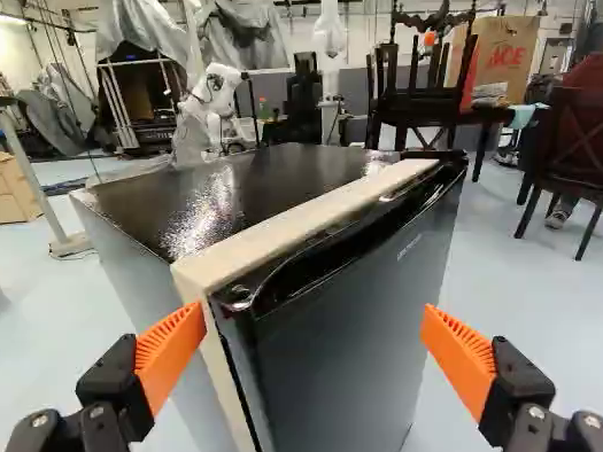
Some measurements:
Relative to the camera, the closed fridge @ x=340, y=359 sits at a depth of 269 mm.
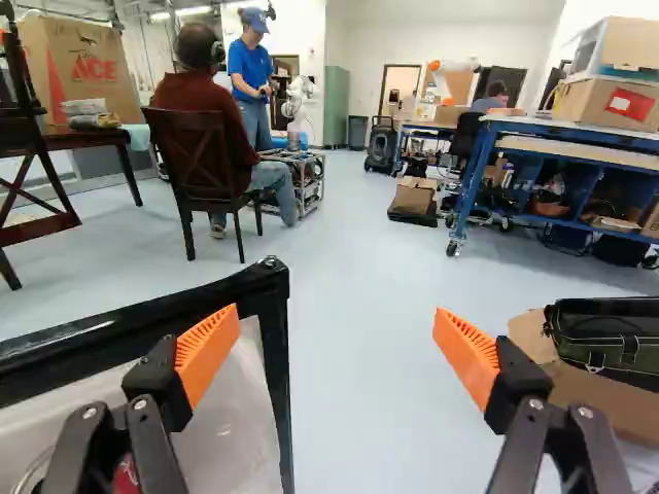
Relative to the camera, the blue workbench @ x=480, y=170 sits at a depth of 1768 mm.
